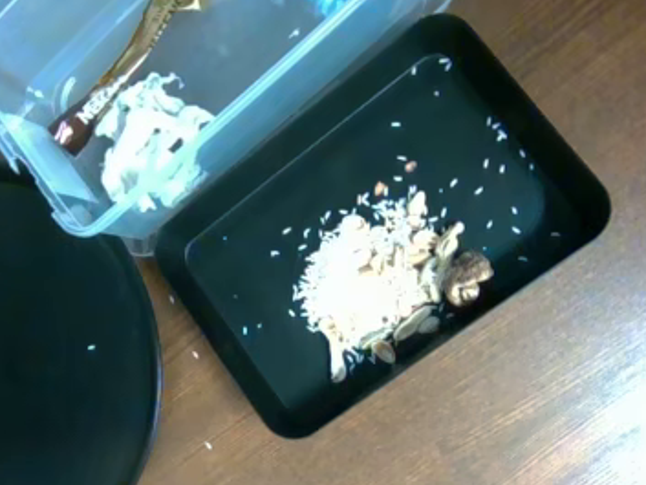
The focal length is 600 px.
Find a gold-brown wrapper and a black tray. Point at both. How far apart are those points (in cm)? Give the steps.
Gold-brown wrapper: pixel (79, 118), depth: about 45.9 cm
Black tray: pixel (416, 108), depth: about 43.6 cm
Offset in the image plane: about 25.4 cm
Depth offset = 45.9 - 43.6 = 2.3 cm
Total distance = sqrt(offset in the image plane^2 + depth offset^2) = sqrt(25.4^2 + 2.3^2) = 25.5 cm
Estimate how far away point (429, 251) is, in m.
0.43
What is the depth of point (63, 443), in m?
0.50
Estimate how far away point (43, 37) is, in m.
0.47
